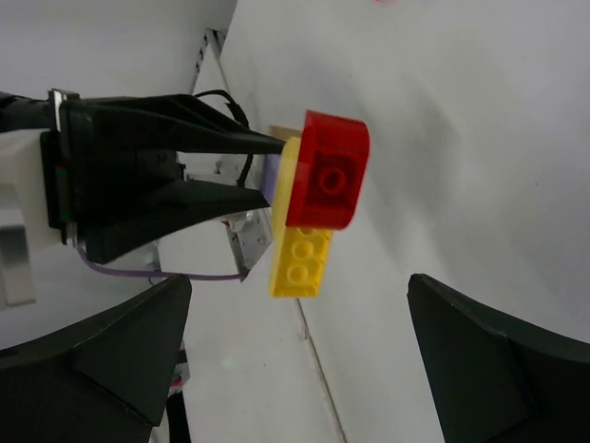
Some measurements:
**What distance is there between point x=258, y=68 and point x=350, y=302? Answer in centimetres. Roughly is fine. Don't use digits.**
Thirty-four centimetres.

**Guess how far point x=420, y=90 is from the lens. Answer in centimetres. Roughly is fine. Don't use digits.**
Twenty-eight centimetres.

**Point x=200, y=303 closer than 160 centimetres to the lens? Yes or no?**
Yes.

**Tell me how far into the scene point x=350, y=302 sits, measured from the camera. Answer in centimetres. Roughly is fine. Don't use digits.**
Thirty-five centimetres.

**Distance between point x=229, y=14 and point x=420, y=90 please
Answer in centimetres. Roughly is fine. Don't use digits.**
Fifty-three centimetres.

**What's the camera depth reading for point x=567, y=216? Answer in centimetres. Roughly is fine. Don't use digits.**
Nineteen centimetres.

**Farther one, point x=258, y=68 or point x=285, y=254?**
Point x=258, y=68.

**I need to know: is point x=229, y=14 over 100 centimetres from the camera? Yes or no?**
No.

